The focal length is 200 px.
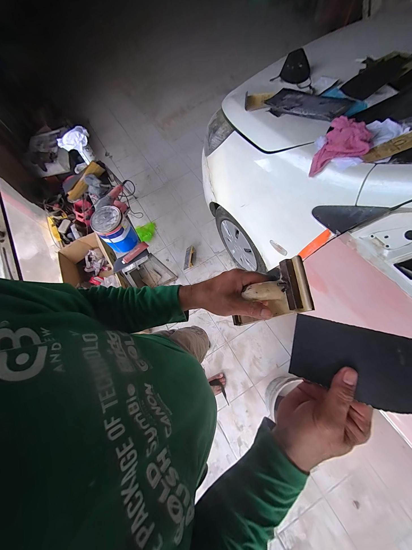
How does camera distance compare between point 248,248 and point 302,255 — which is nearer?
point 302,255

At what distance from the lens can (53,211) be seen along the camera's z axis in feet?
6.694

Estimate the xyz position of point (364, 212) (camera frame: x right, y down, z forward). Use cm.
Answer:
(40.9, -16.2, 51.9)

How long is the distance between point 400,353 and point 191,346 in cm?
52.5

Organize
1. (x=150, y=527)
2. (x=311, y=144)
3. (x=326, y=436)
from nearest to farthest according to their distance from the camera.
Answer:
(x=150, y=527) < (x=326, y=436) < (x=311, y=144)

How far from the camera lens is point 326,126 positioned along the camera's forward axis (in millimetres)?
637

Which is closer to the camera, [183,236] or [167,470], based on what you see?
[167,470]

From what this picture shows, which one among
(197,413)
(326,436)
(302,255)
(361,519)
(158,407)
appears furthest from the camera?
(361,519)

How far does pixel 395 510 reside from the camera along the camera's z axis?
1093mm

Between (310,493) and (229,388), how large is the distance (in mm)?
665

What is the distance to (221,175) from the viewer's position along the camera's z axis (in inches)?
40.37

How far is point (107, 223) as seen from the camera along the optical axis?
1.095 m

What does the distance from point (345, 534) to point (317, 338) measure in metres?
1.642

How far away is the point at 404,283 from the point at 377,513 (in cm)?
147.6

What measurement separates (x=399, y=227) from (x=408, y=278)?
0.133 metres

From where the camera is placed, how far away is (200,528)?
0.848ft

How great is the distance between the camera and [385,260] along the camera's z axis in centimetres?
54.3

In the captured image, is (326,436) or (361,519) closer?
(326,436)

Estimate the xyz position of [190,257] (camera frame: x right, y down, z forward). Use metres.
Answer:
(-0.134, -0.153, 1.706)

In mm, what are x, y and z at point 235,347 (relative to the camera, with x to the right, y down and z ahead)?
(215, 533, 1484)

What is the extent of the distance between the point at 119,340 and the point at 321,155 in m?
0.686

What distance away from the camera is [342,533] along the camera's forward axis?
3.524 ft

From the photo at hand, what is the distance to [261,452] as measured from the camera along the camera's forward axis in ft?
0.915
